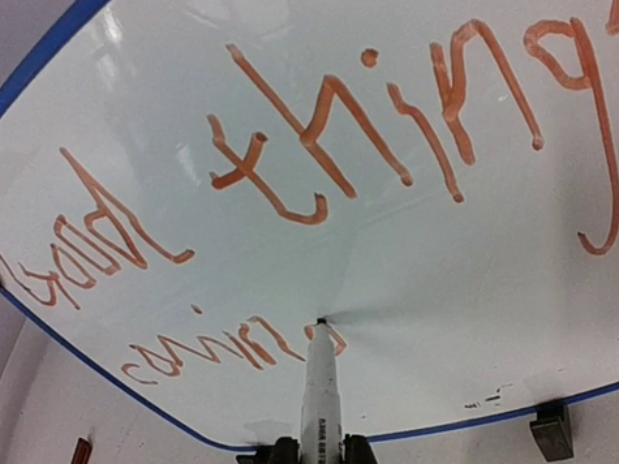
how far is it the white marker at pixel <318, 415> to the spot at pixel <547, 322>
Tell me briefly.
Straight-line distance, the white marker at pixel <318, 415> to the spot at pixel <547, 322>: 0.086 m.
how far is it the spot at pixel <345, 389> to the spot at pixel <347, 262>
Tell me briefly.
Straight-line distance, the spot at pixel <345, 389> to the spot at pixel <347, 262>: 0.076 m.
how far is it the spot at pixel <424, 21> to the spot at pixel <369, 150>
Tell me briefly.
Straight-line distance, the spot at pixel <424, 21> to the spot at pixel <369, 150>: 0.033 m.
